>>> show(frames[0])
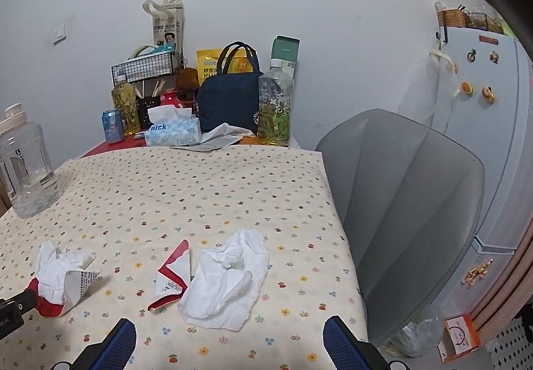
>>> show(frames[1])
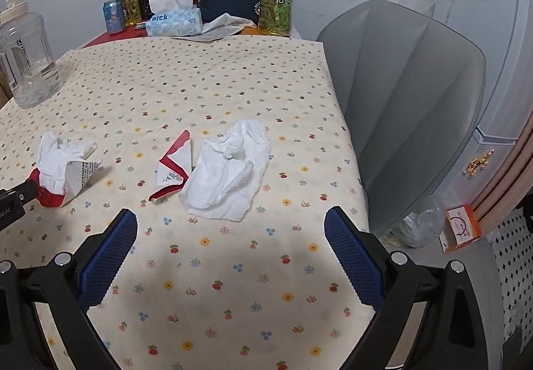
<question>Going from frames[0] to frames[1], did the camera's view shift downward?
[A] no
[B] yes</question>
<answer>B</answer>
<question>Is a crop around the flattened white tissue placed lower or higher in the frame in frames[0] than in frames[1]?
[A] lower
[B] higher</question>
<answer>A</answer>
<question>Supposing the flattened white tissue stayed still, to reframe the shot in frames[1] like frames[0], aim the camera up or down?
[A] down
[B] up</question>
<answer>B</answer>
